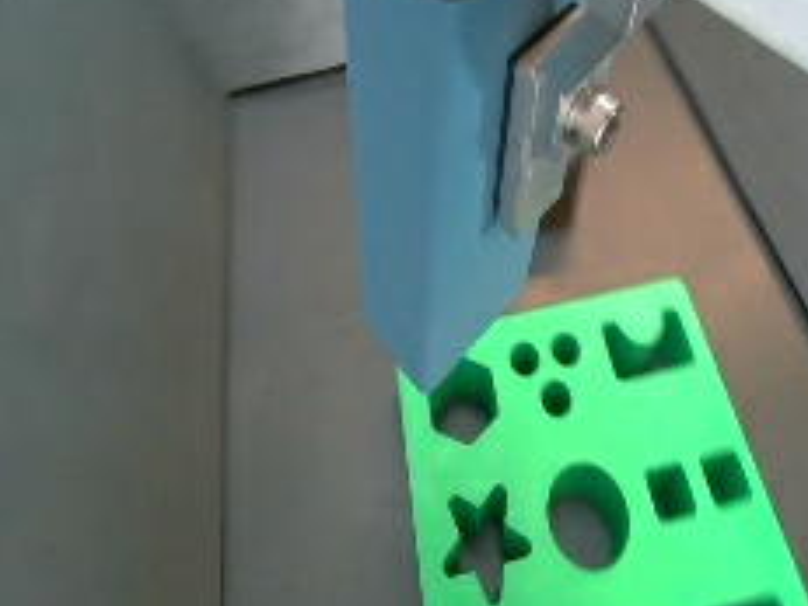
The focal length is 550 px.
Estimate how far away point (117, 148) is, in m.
0.47
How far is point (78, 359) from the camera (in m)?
0.37
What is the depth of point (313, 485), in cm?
41.8
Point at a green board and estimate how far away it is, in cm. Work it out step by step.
Location: (596, 520)
Opposite edges: (418, 529), (762, 490)
Size in pixels = √((762 - 418)² + (529 - 490)²) = 346 px
True size ≈ 22.6 cm
Depth = focal length × true size / size in pixels = 550 × 22.6 / 346 = 35.9 cm
